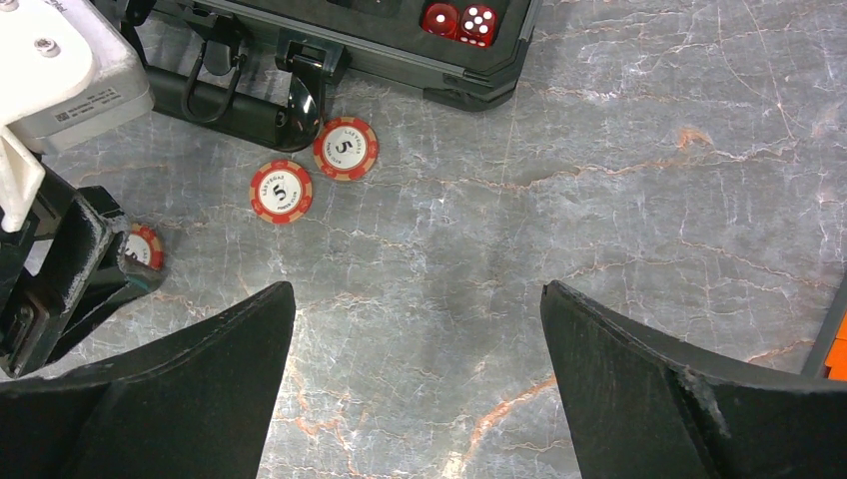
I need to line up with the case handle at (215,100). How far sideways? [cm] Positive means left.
+11.8
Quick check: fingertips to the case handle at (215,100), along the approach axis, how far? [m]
0.140
